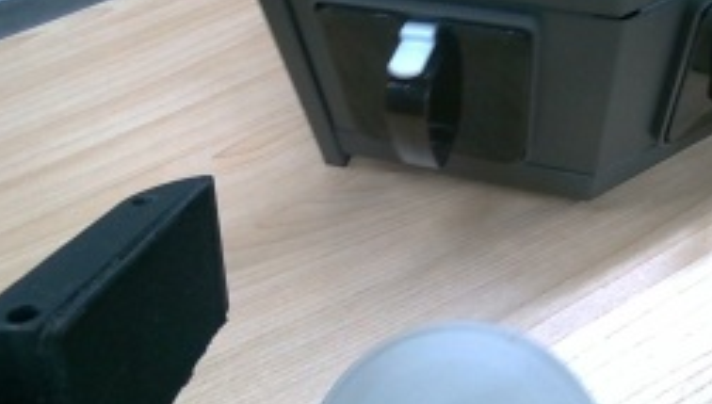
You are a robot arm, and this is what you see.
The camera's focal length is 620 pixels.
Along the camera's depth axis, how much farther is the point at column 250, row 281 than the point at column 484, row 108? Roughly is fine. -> Approx. 0.05 m.
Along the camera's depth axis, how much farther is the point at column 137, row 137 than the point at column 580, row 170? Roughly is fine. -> Approx. 0.12 m.
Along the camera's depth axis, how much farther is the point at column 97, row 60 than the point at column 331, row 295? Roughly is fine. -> Approx. 0.15 m.
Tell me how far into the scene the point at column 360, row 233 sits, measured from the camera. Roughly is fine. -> Approx. 0.28 m.
